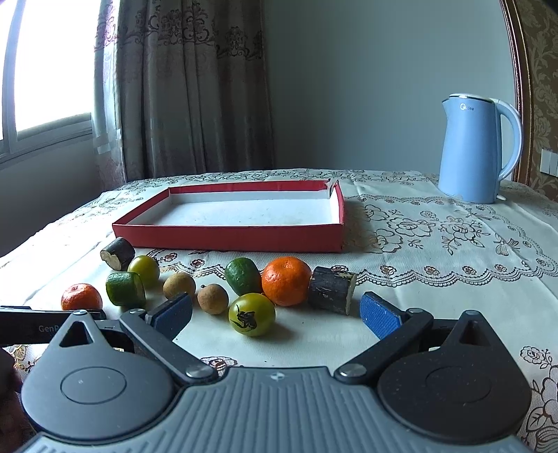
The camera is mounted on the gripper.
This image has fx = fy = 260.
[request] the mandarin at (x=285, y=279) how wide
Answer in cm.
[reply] 3.9
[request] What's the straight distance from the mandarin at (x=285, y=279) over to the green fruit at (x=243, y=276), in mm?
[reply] 40
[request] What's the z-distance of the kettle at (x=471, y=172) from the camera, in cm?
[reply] 42.0
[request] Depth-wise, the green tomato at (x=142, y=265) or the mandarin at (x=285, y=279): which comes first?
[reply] mandarin
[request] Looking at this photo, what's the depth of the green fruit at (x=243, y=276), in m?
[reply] 0.223
